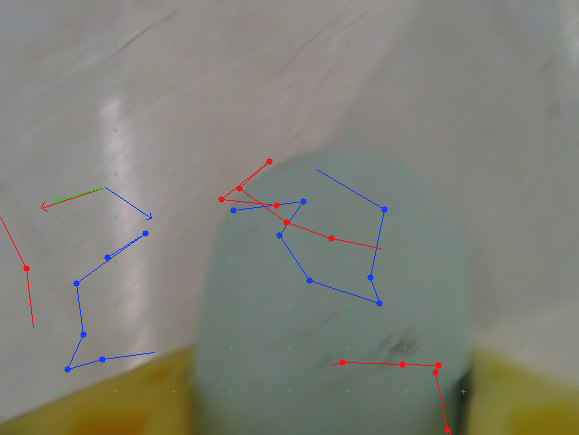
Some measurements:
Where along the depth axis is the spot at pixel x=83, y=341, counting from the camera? About 107 mm
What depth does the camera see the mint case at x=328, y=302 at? About 77 mm
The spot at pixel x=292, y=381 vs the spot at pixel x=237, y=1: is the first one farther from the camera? No
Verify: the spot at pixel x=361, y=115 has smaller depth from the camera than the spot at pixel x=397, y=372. No
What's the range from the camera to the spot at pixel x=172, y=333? About 106 mm
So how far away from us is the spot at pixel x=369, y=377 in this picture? About 74 mm
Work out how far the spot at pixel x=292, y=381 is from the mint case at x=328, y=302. About 12 mm
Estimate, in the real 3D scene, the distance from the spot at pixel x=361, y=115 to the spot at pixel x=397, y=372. About 55 mm
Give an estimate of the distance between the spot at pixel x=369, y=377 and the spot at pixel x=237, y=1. About 84 mm
